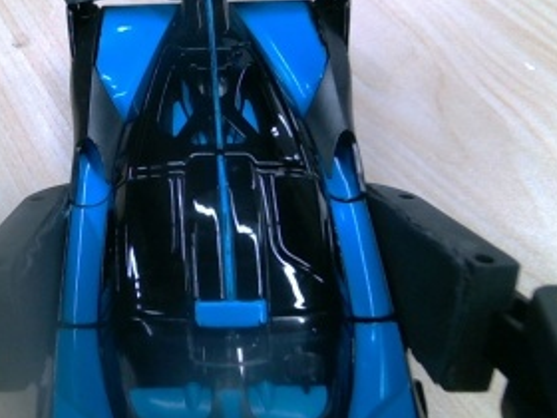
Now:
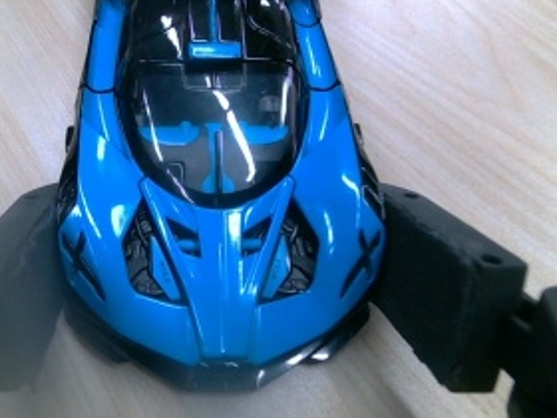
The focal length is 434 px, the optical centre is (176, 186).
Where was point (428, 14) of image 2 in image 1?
[482, 129]
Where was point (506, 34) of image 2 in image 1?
out of view
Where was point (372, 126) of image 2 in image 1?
hidden
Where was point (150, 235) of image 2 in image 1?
out of view
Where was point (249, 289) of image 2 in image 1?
out of view
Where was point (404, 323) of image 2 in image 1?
on the gripper
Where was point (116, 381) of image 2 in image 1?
out of view
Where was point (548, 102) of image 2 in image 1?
out of view
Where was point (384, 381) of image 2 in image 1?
out of view
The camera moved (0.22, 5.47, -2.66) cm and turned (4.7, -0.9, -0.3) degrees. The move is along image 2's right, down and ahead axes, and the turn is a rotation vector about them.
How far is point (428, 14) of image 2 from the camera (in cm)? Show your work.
Same point in image 1: (482, 129)
Lens distortion: small
Corrected for the turn = (482, 129) rotated by (-4.7, 0.9, 0.3) degrees = (490, 166)
Parallax in y = 166 - 14 = 152 px
Pixels from centre = 166 - 186 = -20 px
Depth = (focal length × move down - pixels from centre × move ahead) / parallax = (434 × 5.47 - (-20) × (-2.66)) / 152 = (2373.98 - 53.2) / 152 = 2320.78 / 152 = 15.3 cm
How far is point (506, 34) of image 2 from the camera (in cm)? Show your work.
Same point in image 1: out of view, so can't triangulate
Estimated depth ≈ 14.6 cm
